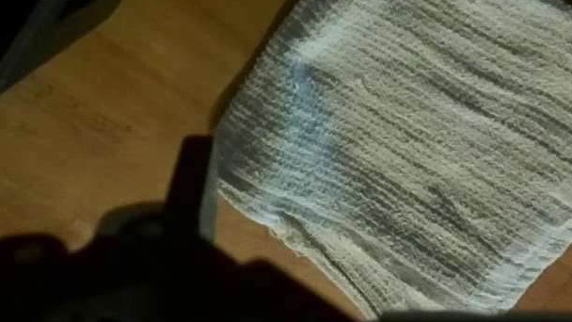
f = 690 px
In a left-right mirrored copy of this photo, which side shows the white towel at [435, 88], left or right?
left
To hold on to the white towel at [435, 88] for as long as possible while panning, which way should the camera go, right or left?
right
